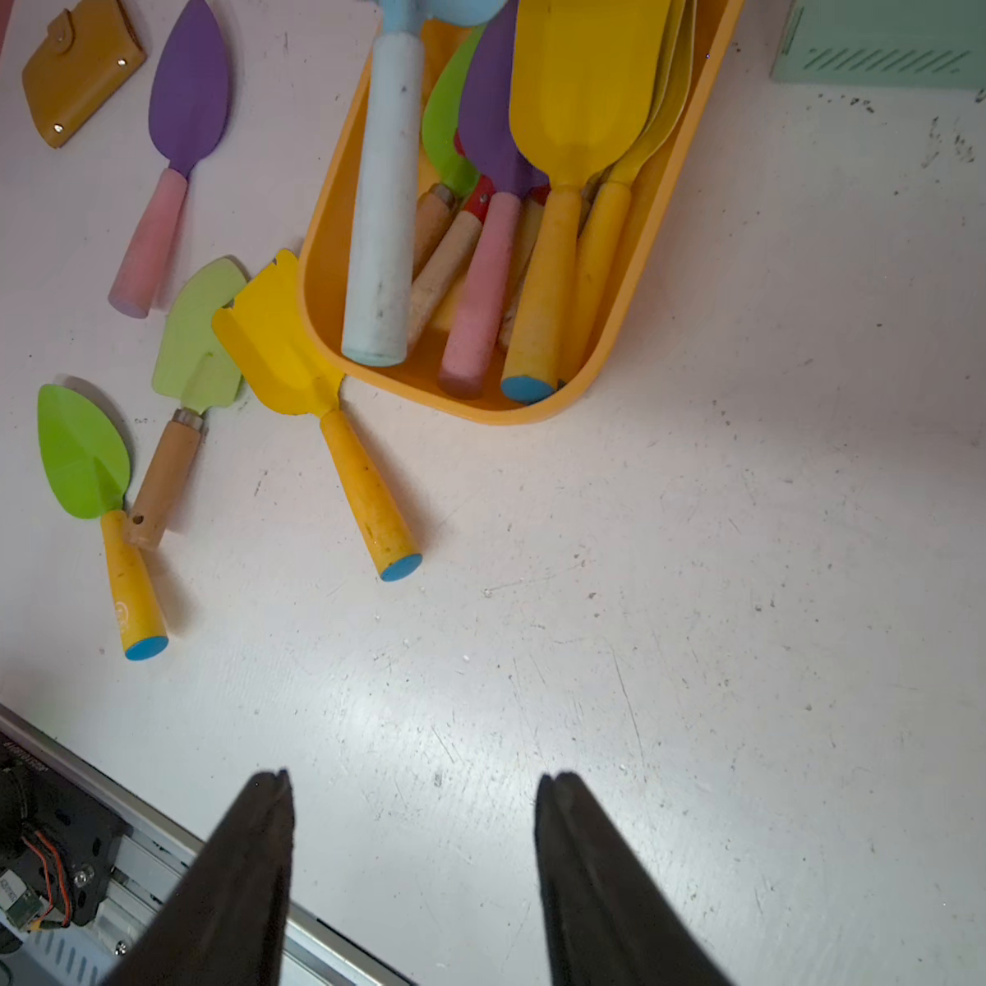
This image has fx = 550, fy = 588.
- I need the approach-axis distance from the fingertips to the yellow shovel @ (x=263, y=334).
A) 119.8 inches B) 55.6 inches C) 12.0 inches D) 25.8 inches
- C
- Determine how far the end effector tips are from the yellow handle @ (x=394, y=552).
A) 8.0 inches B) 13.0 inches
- A
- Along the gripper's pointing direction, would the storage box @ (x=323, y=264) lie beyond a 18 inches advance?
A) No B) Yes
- A
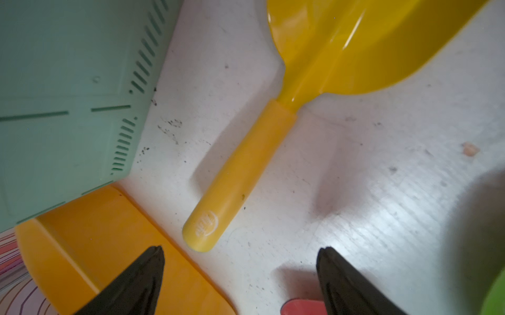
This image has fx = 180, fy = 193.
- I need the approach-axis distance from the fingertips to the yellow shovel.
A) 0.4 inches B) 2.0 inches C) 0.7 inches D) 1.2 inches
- D
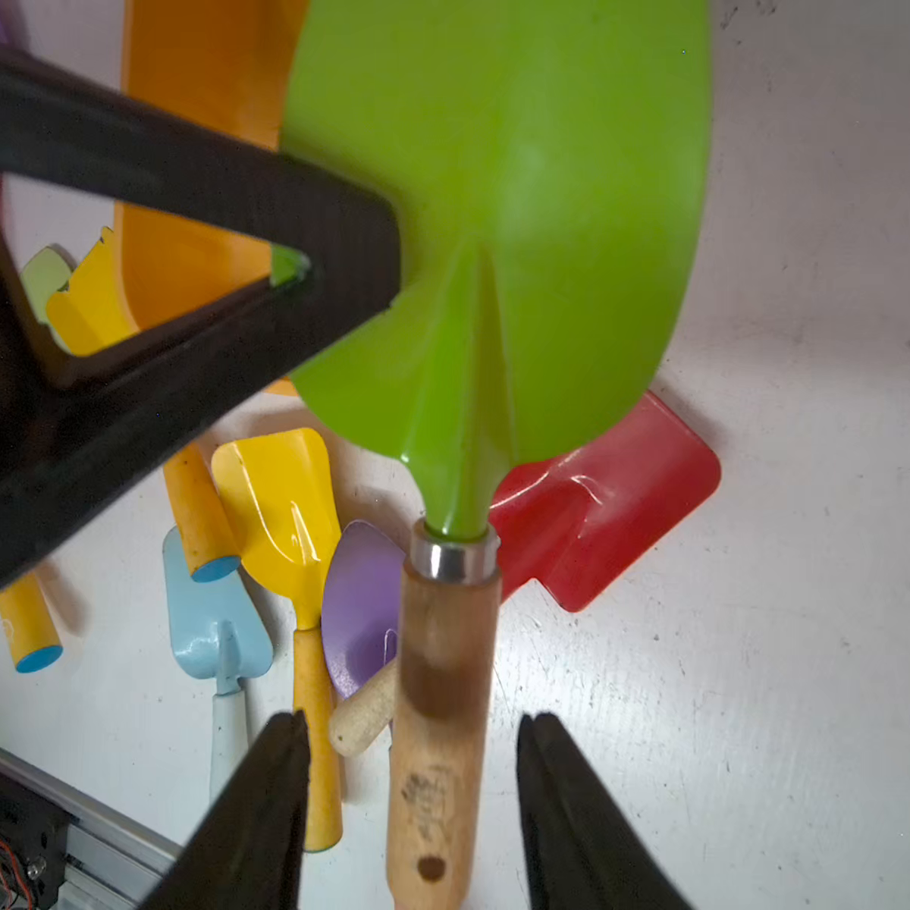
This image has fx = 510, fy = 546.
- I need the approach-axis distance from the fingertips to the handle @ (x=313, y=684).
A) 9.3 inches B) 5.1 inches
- B
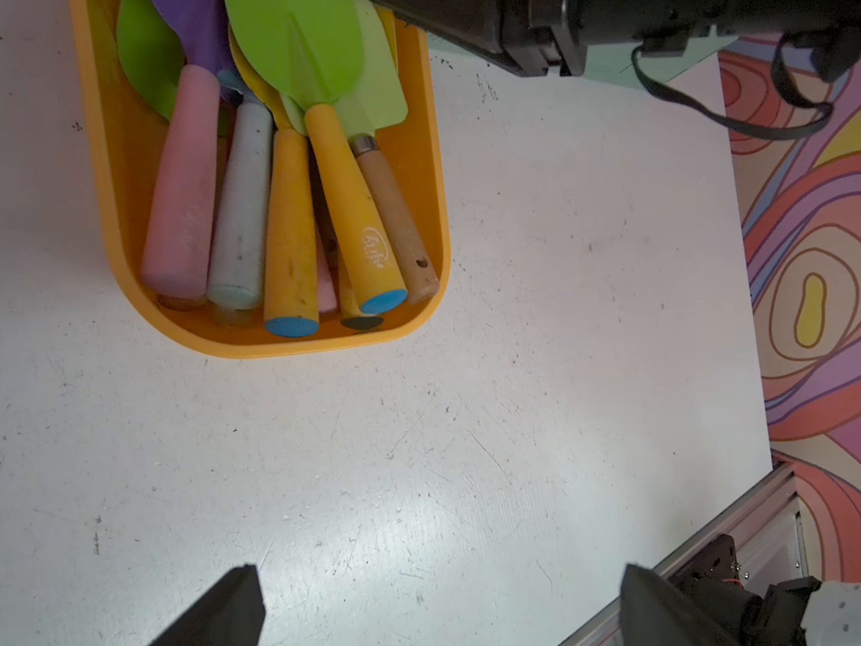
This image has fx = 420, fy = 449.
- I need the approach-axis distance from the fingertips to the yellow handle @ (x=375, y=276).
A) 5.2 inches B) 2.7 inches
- A
